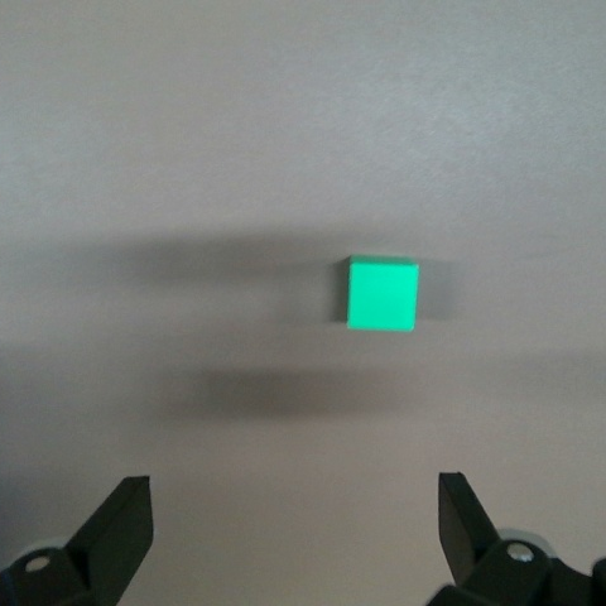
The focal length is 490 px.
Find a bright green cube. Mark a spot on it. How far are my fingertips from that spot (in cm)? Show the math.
Where the fingertips would meet: pixel (295, 482), depth ≈ 16.4 cm
Bright green cube: pixel (381, 302), depth ≈ 26.7 cm
Ahead = object depth - fingertip depth = 26.7 - 16.4 = 10.3 cm
Right of the fingertips ≈ 4.0 cm
Down from the fingertips ≈ -6.1 cm
Distance = √(ahead² + right² + down²) = √(10.3² + 4.0² + (-6.1)²) = 12.6 cm
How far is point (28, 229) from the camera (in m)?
0.29
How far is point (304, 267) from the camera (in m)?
0.29
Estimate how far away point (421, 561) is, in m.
0.34
